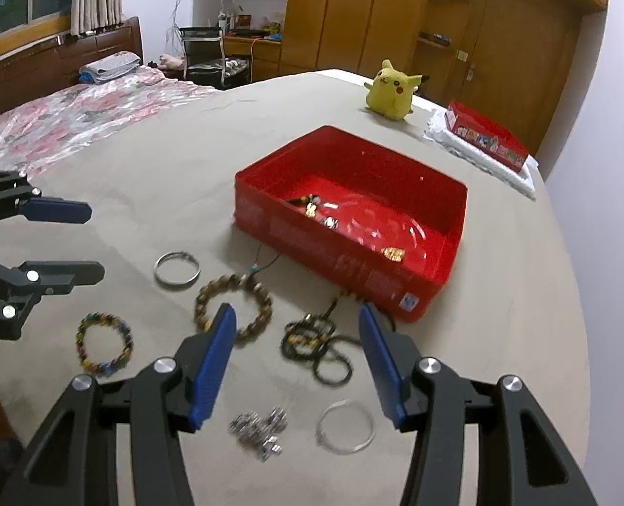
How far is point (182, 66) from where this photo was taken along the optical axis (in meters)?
2.068

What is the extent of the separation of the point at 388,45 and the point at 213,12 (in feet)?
6.784

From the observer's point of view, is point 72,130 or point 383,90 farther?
point 72,130

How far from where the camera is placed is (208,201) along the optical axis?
365mm

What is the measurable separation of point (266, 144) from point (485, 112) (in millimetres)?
2497

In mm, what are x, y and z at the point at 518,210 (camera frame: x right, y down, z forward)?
(460, -88, 526)

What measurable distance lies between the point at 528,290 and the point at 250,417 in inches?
16.36

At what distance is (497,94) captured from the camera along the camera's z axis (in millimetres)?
1893

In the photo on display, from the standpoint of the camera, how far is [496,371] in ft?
0.839

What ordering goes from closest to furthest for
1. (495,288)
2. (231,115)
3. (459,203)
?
(495,288), (459,203), (231,115)

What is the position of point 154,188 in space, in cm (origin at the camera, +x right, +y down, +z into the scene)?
(-22.4, -9.1, 36.7)

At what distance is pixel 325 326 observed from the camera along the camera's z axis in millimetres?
264

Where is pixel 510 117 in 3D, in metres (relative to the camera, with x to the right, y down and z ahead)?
(1.789, -1.169, 1.953)

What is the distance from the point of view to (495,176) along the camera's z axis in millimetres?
622

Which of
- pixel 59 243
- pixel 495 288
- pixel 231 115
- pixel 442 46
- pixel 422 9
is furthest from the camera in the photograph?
pixel 442 46

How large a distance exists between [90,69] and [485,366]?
8.397 ft

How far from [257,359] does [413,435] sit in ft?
0.500

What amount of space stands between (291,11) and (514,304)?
8.370 feet

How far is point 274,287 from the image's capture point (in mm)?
292

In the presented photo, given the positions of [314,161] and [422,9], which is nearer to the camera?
[314,161]

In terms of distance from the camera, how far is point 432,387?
0.070 metres

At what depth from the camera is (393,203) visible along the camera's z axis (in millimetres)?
429

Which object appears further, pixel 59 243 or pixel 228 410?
pixel 59 243
